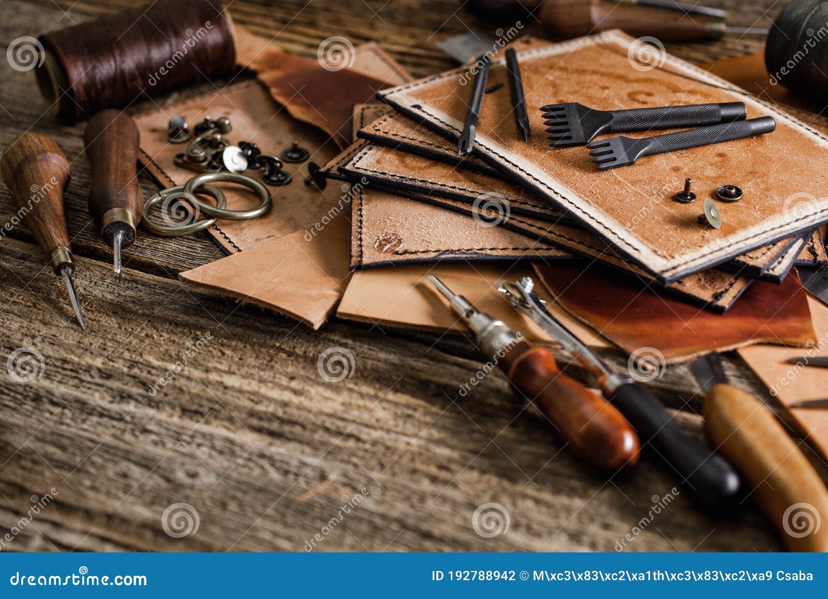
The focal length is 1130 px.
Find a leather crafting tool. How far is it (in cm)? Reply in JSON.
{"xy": [637, 408], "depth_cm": 45.7}
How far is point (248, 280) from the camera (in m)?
0.52
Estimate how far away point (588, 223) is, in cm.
51.9
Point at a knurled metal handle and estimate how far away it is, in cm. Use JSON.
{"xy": [708, 135], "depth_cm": 56.8}
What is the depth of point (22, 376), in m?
0.49
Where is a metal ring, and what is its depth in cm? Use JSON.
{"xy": [221, 209], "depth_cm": 56.5}
